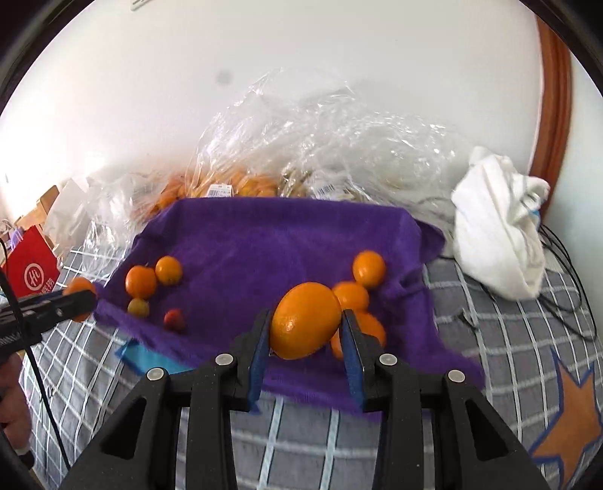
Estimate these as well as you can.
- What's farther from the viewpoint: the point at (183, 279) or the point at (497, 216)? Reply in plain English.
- Of the two, the point at (183, 279) and the point at (497, 216), the farther is the point at (183, 279).
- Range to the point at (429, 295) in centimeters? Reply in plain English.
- The depth at the point at (429, 295) is 16.9 cm.
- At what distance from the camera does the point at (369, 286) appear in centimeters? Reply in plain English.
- In camera coordinates, the point at (369, 286) has a depth of 20.6 cm.
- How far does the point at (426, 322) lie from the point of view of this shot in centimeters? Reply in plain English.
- The estimated depth of the point at (426, 322) from the camera is 15.4 cm.
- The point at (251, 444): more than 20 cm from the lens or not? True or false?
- False
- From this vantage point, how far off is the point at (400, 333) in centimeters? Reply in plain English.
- In camera coordinates, the point at (400, 333) has a depth of 16.3 cm.
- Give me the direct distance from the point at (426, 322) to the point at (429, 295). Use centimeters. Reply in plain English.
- Between the point at (426, 322) and the point at (429, 295), the distance is 2.5 cm.
